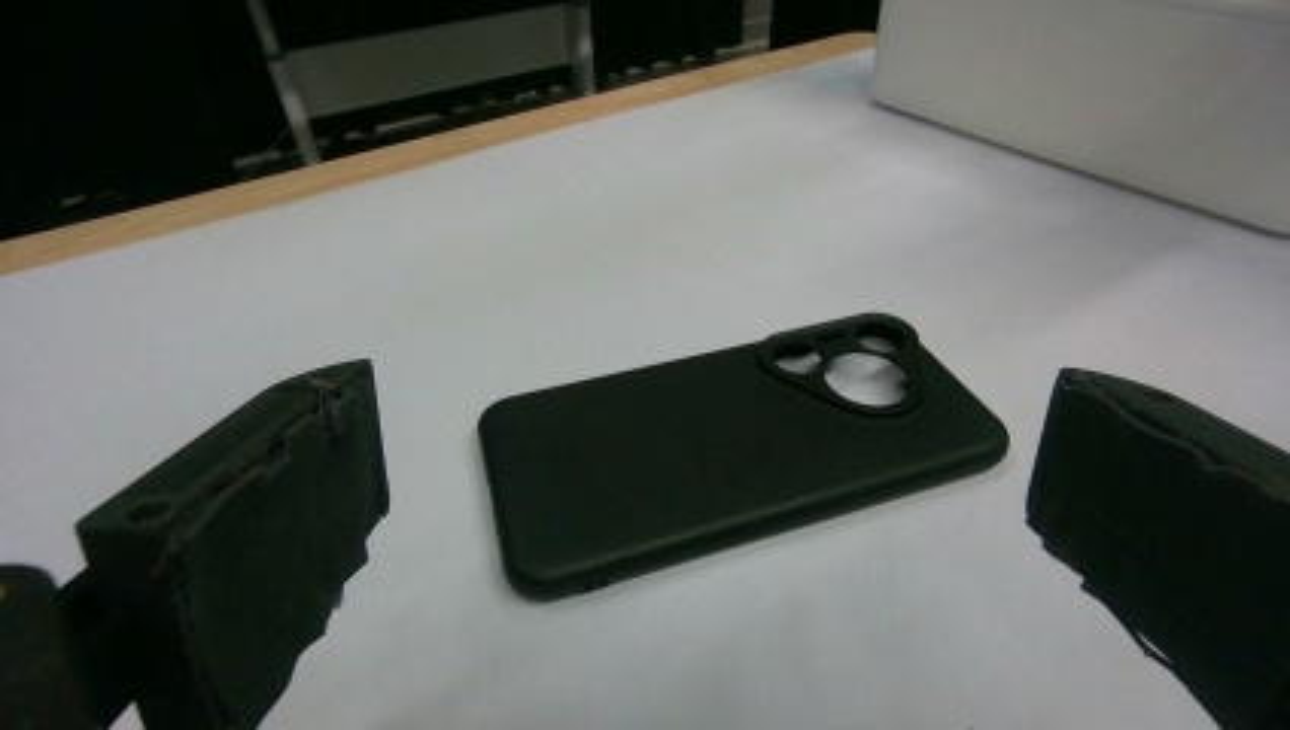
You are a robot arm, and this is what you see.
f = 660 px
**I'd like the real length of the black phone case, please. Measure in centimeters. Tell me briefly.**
Best guess, 15.9cm.

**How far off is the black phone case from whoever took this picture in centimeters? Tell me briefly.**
Roughly 20.1cm from the viewpoint.

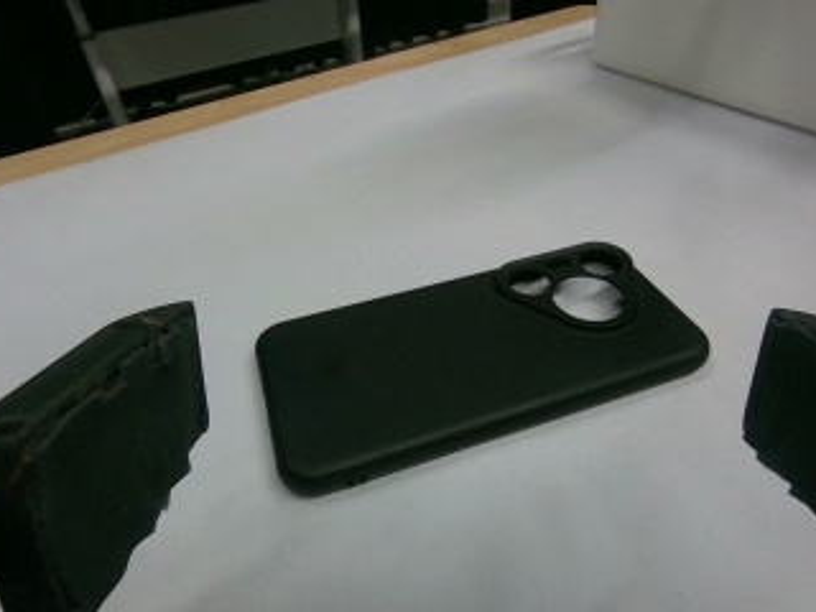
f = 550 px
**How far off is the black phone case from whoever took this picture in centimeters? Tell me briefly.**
Roughly 19.5cm from the viewpoint.

